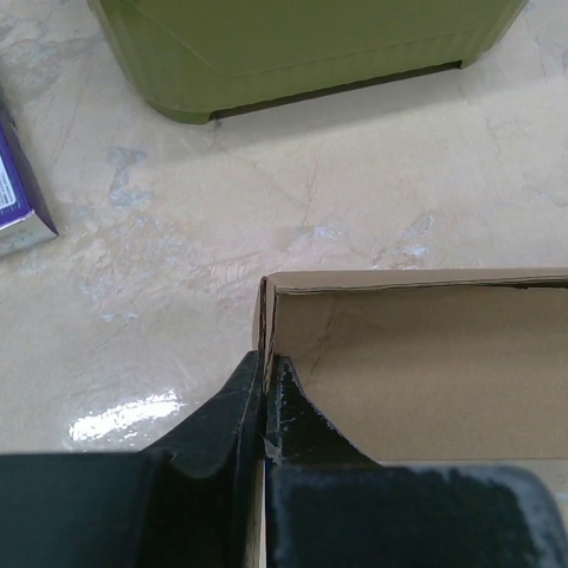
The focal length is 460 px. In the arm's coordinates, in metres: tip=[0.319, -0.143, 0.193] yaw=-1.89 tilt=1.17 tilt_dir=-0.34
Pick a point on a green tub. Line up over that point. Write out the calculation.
Green tub: at (199, 58)
Spot straight below the gripper: (266, 406)
Error right in the image ≈ -0.049 m
Error up in the image ≈ 0.216 m
Image right, in the arm's axes = (cos(yaw), sin(yaw)) = (cos(-1.89), sin(-1.89)) = (-0.314, -0.949)
Image up, in the arm's axes = (-sin(yaw), cos(yaw)) = (0.949, -0.314)
Move = error right × image right + error up × image up = -0.049 × (-0.314, -0.949) + 0.216 × (0.949, -0.314) = (0.220, -0.021) m
Target = tip + move = (0.319, -0.143) + (0.220, -0.021) = (0.539, -0.164) m
Distance to move = √(0.220² + (-0.021)²) = 0.221 m
Lined up to begin with (within 0.02 m)? 0.221 ≥ 0.02, so no
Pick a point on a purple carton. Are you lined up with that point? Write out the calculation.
Purple carton: at (1, 215)
Spot straight below the gripper: (266, 406)
Error right in the image ≈ -0.180 m
Error up in the image ≈ 0.120 m
Image right, in the arm's axes = (cos(yaw), sin(yaw)) = (cos(-1.89), sin(-1.89)) = (-0.314, -0.949)
Image up, in the arm's axes = (-sin(yaw), cos(yaw)) = (0.949, -0.314)
Move = error right × image right + error up × image up = -0.180 × (-0.314, -0.949) + 0.120 × (0.949, -0.314) = (0.170, 0.133) m
Target = tip + move = (0.319, -0.143) + (0.170, 0.133) = (0.489, -0.010) m
Distance to move = √(0.170² + 0.133²) = 0.216 m
Lined up (within 0.02 m)? 0.216 ≥ 0.02, so no
